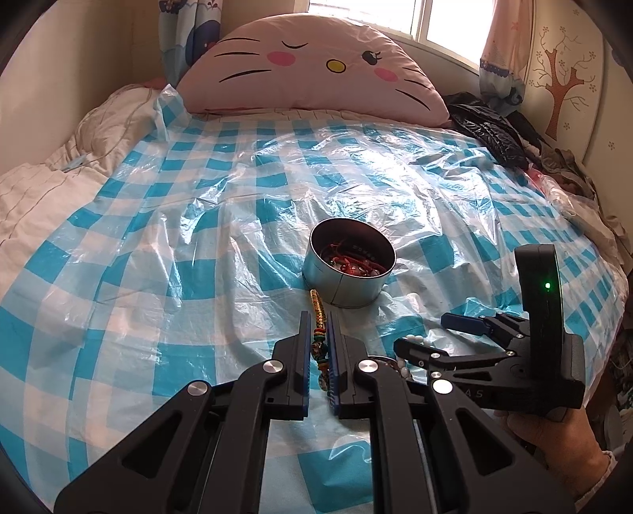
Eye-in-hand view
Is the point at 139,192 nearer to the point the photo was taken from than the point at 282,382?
No.
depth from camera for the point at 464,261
Estimated at 296 mm.
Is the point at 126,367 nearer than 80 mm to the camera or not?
No.
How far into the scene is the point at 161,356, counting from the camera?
It's roughly 172 mm from the lens.
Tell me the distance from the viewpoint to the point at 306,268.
It's roughly 265 mm from the lens.
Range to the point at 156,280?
It's roughly 227 mm from the lens.
